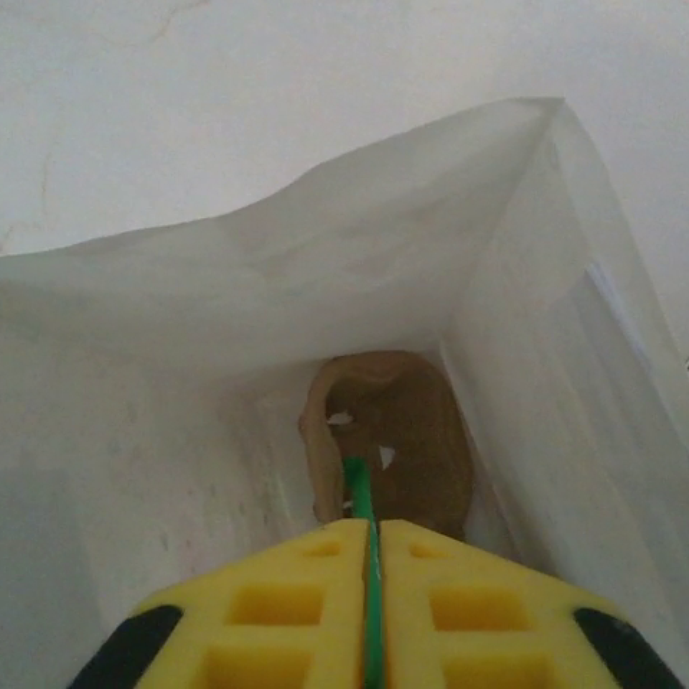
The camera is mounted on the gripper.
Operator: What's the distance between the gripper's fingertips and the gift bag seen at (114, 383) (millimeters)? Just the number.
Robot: 92
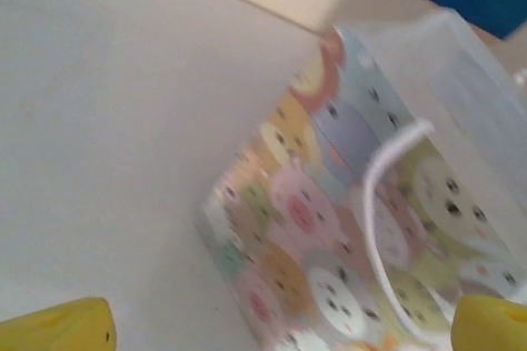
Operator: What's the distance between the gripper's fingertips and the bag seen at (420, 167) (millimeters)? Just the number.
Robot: 136
